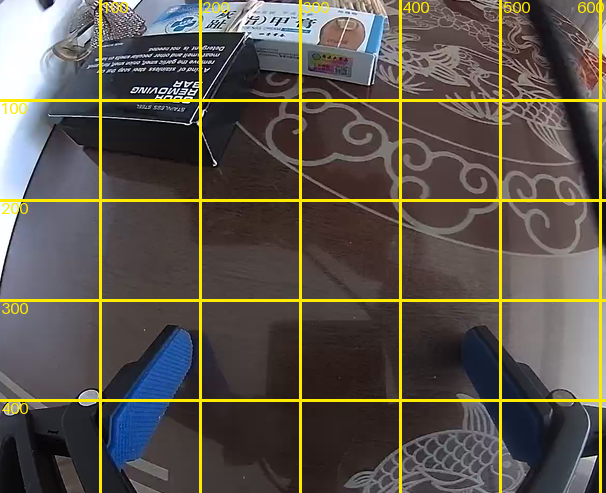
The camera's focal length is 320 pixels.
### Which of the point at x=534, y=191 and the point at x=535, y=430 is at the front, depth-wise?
The point at x=535, y=430.

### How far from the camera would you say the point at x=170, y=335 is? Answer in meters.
0.099 m.

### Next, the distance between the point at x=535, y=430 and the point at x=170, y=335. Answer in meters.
0.109 m.

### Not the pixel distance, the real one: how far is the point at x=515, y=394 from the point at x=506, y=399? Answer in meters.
0.005 m.

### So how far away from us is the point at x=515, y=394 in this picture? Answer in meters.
0.062 m.

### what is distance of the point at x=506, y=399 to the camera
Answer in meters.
0.066 m.

